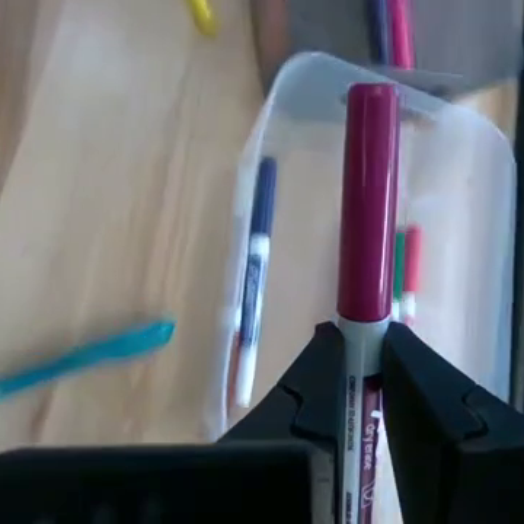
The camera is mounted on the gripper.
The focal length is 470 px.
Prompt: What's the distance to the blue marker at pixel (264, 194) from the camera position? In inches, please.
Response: 10.5

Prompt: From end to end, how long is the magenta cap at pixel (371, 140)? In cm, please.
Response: 4.6

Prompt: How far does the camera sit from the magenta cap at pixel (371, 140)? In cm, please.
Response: 9.1

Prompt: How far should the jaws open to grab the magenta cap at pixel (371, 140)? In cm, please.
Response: 1.0

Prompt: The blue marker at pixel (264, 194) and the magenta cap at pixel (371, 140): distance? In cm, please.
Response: 18.2

